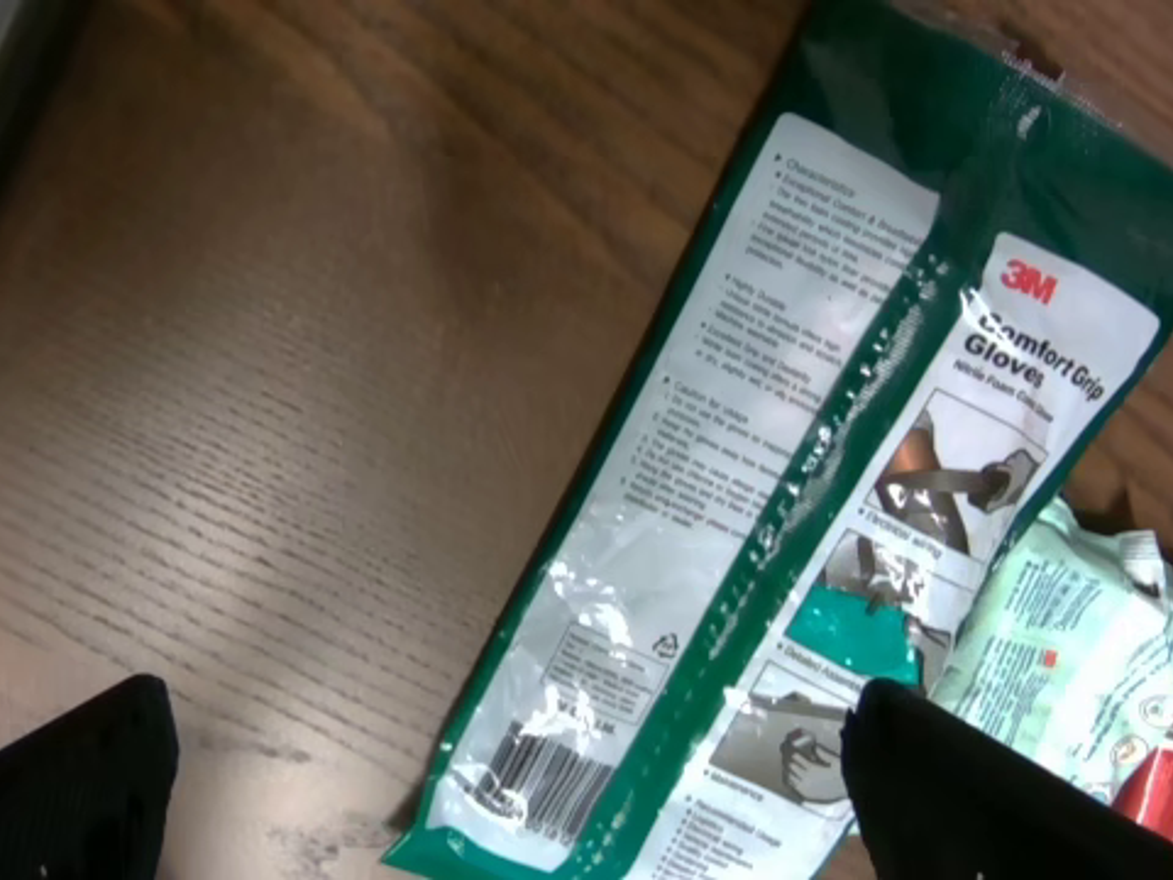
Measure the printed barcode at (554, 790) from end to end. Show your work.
Physical size: about 3.5 cm
Opposite edges: (490, 760), (589, 807)
Size in pixels = sqrt((589 - 490)^2 + (807 - 760)^2) = 110 px
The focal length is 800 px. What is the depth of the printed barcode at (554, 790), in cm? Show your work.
Distance from the camera = focal length * physical size / size in pixels = 800 * 3.5 / 110 = 25.5 cm
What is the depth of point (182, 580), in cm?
24.0
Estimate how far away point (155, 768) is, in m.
0.091
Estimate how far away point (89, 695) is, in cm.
24.6
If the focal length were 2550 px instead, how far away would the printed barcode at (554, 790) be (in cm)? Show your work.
Distance from the camera = focal length * physical size / size in pixels = 2550 * 3.5 / 110 = 81.1 cm
